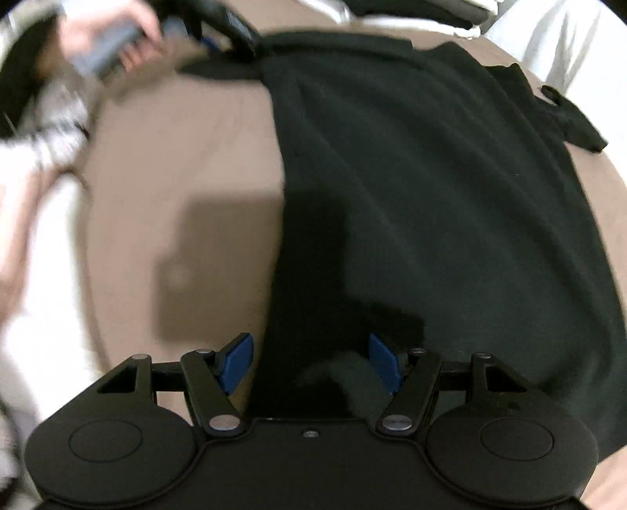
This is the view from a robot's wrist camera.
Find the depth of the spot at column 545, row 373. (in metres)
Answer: about 0.150 m
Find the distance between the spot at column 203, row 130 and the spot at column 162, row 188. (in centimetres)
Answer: about 6.4 cm
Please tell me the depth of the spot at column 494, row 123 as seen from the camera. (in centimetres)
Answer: about 22.5 cm
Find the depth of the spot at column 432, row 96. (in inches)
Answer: about 9.1 in
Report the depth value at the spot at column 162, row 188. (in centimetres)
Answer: about 20.3 cm
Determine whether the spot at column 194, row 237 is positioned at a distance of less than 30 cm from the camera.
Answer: yes
